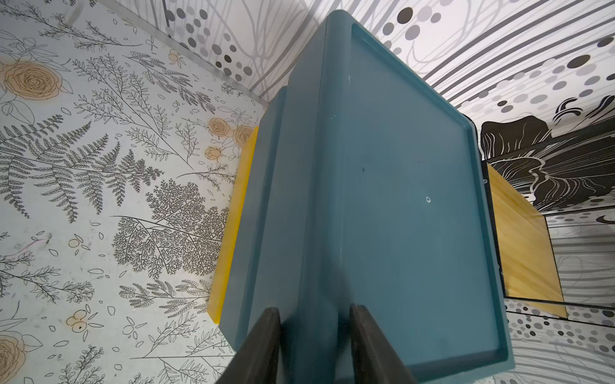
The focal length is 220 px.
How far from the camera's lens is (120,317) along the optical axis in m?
0.213

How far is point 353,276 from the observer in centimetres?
10.5

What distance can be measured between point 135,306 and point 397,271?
10.17 inches

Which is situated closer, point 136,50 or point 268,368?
point 268,368

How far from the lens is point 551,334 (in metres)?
0.572

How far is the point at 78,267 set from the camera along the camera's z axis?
8.05 inches

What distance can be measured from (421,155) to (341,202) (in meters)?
0.100

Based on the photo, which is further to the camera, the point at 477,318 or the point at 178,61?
the point at 178,61

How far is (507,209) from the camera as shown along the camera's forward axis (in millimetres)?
389

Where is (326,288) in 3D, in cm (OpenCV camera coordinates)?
(0.6, 3.5, 8.6)

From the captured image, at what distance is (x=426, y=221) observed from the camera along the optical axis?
15.2 centimetres

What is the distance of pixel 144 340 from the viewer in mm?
219

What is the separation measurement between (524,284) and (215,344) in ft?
1.554

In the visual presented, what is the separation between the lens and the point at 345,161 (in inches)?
4.62

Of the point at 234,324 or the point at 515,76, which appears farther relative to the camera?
the point at 515,76

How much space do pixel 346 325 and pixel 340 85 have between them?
0.117 m

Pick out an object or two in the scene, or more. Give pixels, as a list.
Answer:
- yellow brooch box (233, 226)

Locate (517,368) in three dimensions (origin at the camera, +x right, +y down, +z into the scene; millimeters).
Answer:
(574, 457, 596)
